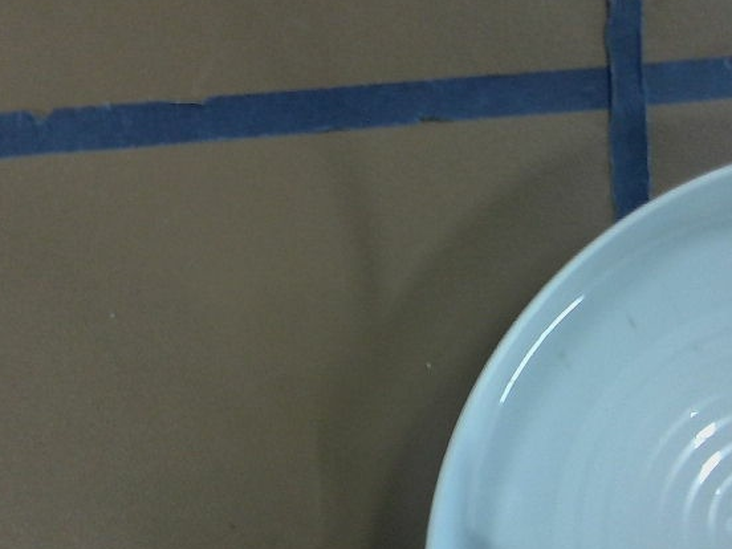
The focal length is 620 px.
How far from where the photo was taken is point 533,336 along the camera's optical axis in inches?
5.59

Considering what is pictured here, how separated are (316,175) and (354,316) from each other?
3.4 centimetres

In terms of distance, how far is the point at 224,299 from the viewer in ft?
0.473

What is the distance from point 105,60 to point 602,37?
115mm

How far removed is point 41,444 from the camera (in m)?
0.144

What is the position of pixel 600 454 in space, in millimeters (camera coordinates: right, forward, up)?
(56, 146, -43)

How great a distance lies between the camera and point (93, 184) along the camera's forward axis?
0.456ft

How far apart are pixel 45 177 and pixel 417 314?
0.090 m

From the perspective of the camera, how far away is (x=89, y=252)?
14.0 centimetres

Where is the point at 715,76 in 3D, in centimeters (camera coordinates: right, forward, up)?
(8.5, 14.9, 4.8)

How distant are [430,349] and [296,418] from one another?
0.119 feet

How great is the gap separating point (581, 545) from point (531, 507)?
0.053 feet

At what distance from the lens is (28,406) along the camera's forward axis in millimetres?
143

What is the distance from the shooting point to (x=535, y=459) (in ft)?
0.474

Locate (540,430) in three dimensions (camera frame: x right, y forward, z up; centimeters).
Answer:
(4.1, 14.4, -3.6)

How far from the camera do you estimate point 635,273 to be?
0.465ft

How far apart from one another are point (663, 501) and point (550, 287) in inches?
2.39

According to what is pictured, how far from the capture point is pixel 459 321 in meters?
0.149
